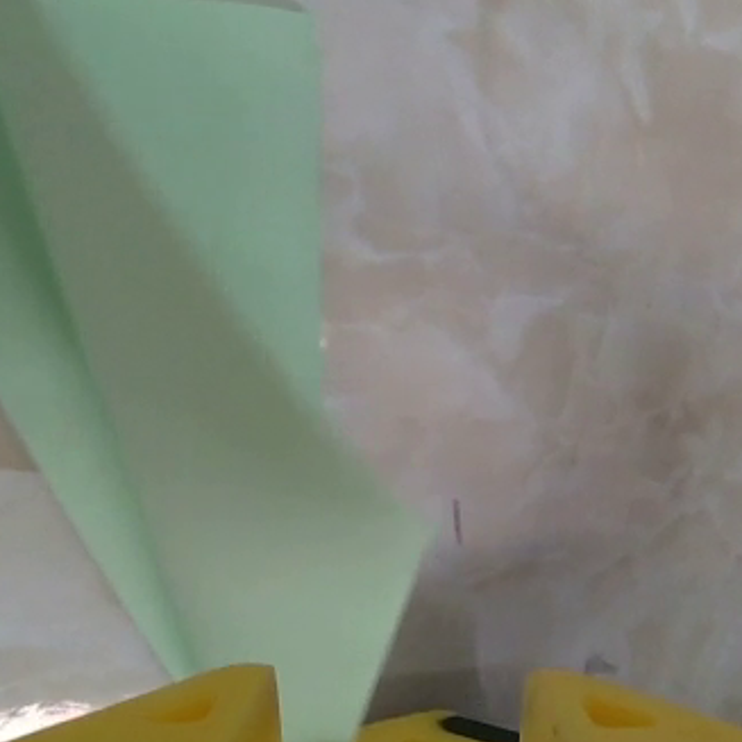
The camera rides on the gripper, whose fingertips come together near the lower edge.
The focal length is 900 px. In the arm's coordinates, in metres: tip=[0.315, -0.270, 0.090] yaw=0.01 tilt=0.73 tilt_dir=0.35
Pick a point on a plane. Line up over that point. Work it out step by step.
Plane: at (139, 287)
Going straight down, the gripper lands at: (114, 507)
Error right in the picture ≈ 0.006 m
Error up in the picture ≈ 0.037 m
Picture right, in the arm's axes = (cos(yaw), sin(yaw)) = (cos(0.01), sin(0.01)) = (1.000, 0.010)
Picture up, in the arm's axes = (-sin(yaw), cos(yaw)) = (-0.010, 1.000)
Move = error right × picture right + error up × picture up = 0.006 × (1.000, 0.010) + 0.037 × (-0.010, 1.000) = (0.006, 0.037) m
New position = tip + move = (0.315, -0.270) + (0.006, 0.037) = (0.321, -0.233) m
Length of the move = √(0.006² + 0.037²) = 0.037 m
Lined up already (within 0.02 m)? 0.037 ≥ 0.02, so no
